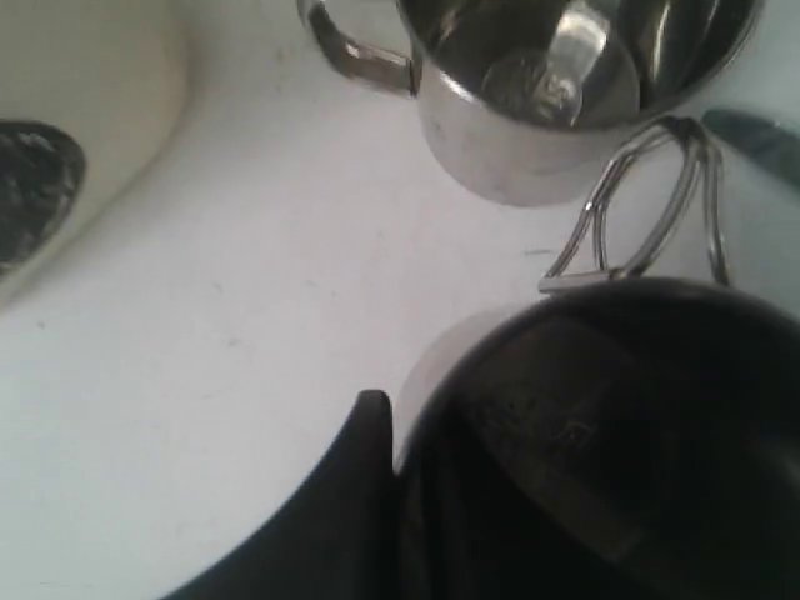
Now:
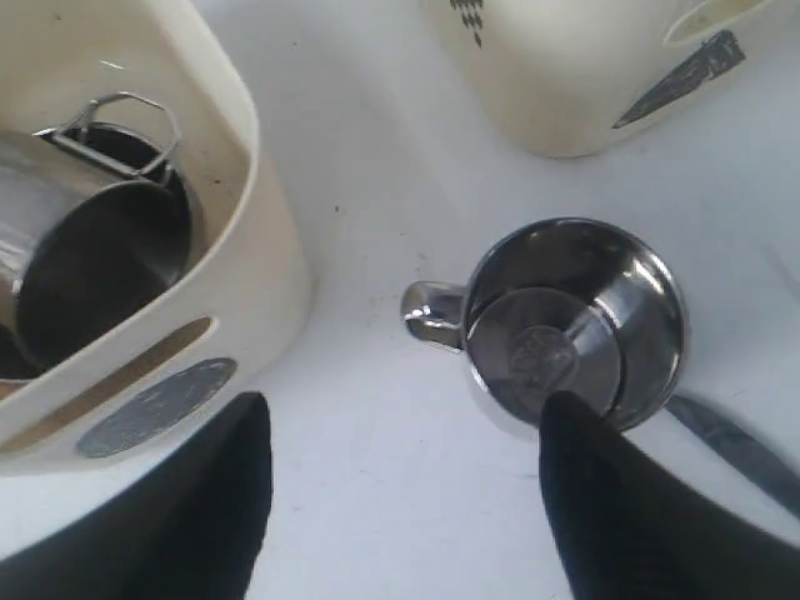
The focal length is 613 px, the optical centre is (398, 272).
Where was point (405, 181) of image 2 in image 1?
out of view
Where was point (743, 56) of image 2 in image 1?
out of view
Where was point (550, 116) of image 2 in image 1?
out of view
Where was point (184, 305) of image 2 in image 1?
out of view
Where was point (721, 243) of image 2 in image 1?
out of view
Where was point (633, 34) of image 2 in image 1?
out of view
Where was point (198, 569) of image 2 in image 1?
on the gripper
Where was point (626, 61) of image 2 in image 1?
out of view
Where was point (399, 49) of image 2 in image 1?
out of view
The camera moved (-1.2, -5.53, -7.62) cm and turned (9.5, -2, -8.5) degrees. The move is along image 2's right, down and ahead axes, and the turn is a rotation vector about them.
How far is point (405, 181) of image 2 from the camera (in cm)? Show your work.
Match in image 1: out of view, so can't triangulate
Estimated depth ≈ 34.3 cm
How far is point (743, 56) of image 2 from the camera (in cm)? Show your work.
Match in image 1: out of view, so can't triangulate
Estimated depth ≈ 30.5 cm
